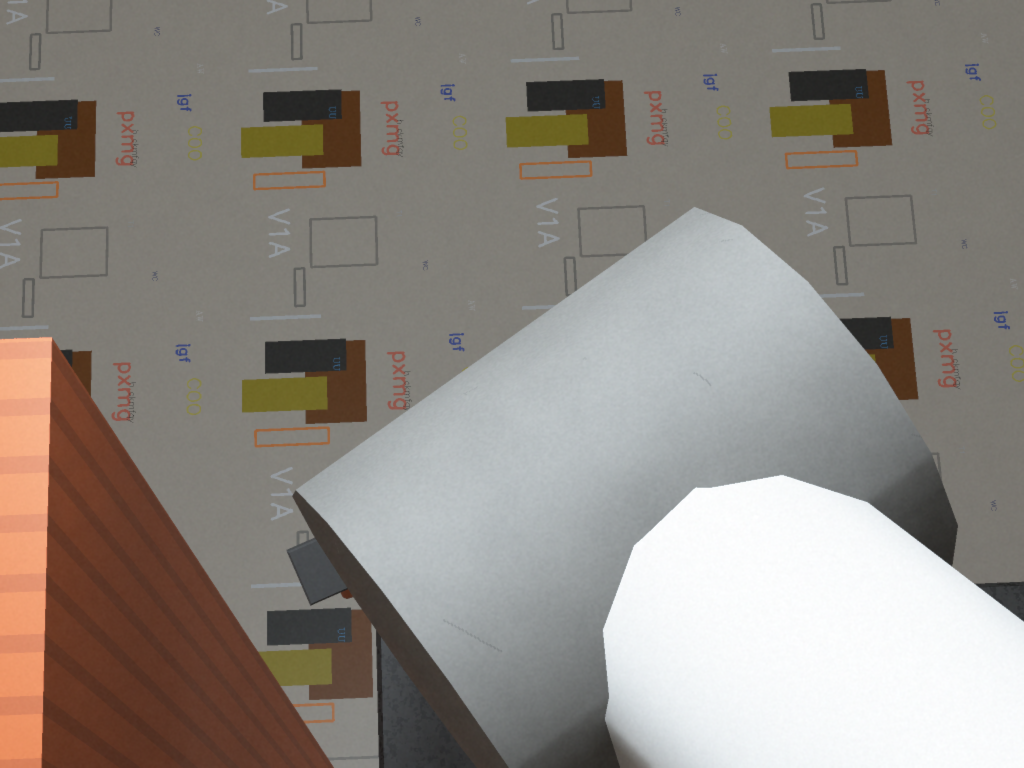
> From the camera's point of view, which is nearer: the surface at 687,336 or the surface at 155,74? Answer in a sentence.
Of the surface at 687,336 and the surface at 155,74, nearest the camera position is the surface at 687,336.
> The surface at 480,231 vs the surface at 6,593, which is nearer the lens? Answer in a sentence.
Comparing the surface at 480,231 with the surface at 6,593, the nearer to the camera is the surface at 6,593.
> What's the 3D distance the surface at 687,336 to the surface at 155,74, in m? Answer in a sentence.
A string stretched from the surface at 687,336 to the surface at 155,74 would measure 1.52 metres.
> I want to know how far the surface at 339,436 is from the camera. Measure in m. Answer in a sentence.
Measured from the camera, the surface at 339,436 is 1.76 metres away.
